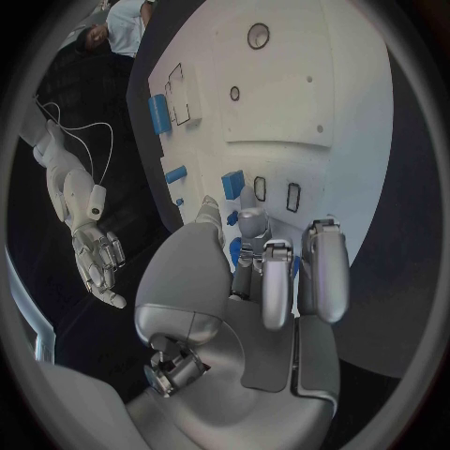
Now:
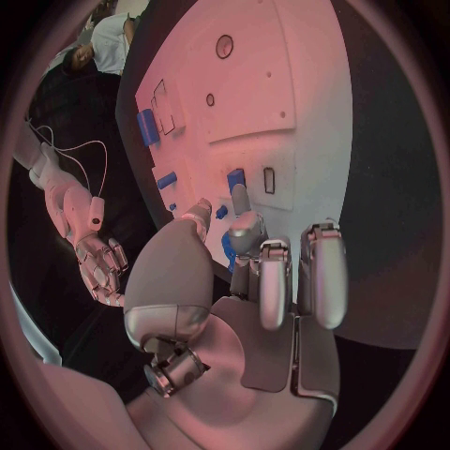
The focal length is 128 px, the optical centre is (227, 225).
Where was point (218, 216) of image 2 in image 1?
[230, 221]
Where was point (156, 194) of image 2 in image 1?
[163, 186]
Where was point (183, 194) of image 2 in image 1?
[192, 191]
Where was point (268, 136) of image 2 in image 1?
[298, 148]
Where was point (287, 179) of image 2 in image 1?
[313, 200]
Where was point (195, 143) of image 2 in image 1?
[211, 140]
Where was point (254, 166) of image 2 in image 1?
[278, 178]
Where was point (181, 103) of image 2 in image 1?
[199, 93]
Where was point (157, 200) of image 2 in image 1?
[164, 192]
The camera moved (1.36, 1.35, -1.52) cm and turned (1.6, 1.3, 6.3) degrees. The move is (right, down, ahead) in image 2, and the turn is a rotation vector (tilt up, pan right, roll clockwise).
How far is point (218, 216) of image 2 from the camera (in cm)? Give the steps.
Match in image 1: (230, 221)
Lens distortion: small
Without the rotation = (230, 221) rotated by (-1.6, -1.3, -6.3) degrees = (227, 224)
Parallax in x = 227 − 218 = 9 px, too small to triangulate
Estimated depth ≈ 20.2 cm
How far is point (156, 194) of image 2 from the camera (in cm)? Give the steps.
Match in image 1: (163, 186)
Lens distortion: too large to triangulate
Estimated depth ≈ 39.0 cm
